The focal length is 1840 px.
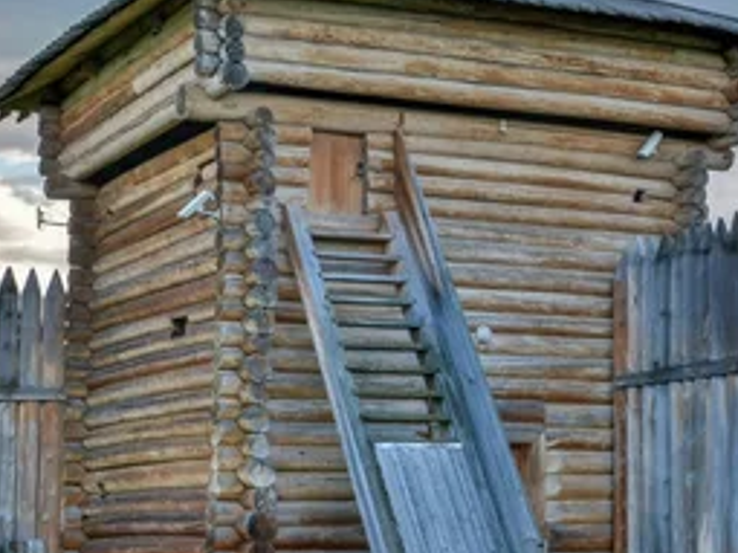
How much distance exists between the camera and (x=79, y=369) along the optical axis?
27.2m

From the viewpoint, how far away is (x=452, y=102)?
23030 millimetres

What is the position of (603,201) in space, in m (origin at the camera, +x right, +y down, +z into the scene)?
(3.10, -0.99, 24.26)

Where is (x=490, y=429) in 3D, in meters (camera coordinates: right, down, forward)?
(1.34, 1.69, 20.31)

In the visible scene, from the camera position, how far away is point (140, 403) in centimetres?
2473

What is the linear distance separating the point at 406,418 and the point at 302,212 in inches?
116

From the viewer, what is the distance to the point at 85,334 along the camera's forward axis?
1074 inches

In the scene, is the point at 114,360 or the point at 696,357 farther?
the point at 114,360

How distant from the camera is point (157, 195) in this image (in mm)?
24547

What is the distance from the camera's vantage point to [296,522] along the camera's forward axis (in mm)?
21365

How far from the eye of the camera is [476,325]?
23056 millimetres

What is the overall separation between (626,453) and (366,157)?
4966 mm

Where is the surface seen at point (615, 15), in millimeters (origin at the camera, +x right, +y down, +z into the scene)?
(3150, -3336, 23450)

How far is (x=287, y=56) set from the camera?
72.0ft

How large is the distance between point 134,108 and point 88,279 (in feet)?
13.0

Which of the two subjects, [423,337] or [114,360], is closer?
[423,337]

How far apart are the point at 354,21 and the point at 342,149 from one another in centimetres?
158

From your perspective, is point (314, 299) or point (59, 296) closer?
point (314, 299)

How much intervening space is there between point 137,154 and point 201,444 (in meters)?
4.70

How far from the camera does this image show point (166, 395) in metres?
23.8

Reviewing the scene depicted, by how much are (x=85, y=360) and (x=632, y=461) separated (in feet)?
28.4
